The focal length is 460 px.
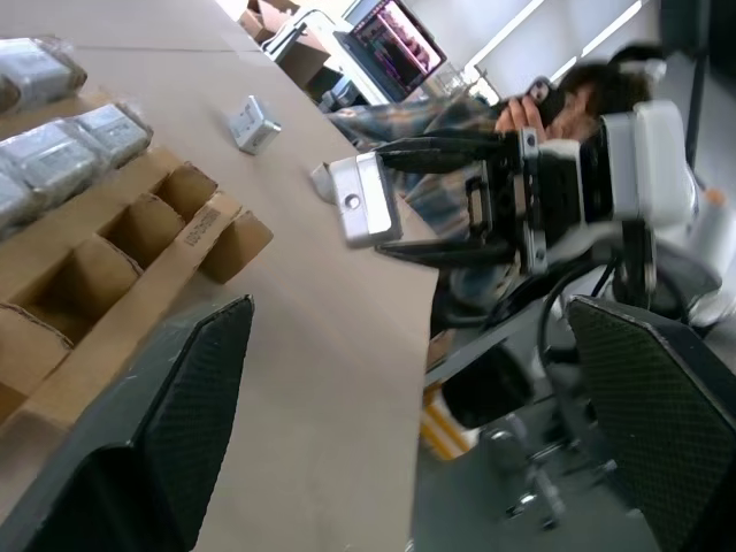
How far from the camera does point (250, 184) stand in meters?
0.392

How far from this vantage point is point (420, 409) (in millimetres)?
368

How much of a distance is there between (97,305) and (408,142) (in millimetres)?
166

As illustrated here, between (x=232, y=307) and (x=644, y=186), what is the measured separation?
0.606ft

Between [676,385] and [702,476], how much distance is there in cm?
1.3

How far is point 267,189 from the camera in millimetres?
409

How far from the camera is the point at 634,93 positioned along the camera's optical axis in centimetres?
95.8

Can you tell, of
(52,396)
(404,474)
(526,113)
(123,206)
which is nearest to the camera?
(52,396)

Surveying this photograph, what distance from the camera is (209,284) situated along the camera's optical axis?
281 mm

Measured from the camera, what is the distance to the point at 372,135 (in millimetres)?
1005

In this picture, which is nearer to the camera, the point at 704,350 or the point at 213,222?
the point at 704,350

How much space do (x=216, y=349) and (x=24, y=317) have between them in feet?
0.376

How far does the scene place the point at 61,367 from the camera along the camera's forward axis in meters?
0.156

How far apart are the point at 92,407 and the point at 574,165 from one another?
0.224 m

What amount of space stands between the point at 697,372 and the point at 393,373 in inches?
12.37

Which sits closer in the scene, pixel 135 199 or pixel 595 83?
pixel 135 199

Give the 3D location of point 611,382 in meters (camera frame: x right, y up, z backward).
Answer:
(0.046, -0.020, -0.085)

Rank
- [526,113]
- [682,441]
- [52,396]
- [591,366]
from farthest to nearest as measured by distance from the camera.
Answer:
[526,113] > [52,396] > [591,366] > [682,441]

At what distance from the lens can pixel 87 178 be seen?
201 millimetres

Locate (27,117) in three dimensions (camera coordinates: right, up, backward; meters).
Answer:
(-0.157, 0.074, -0.206)

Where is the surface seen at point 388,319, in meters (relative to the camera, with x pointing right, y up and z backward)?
(0.019, -0.037, -0.421)

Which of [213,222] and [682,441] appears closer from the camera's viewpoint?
[682,441]

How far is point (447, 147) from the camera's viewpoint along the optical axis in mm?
237
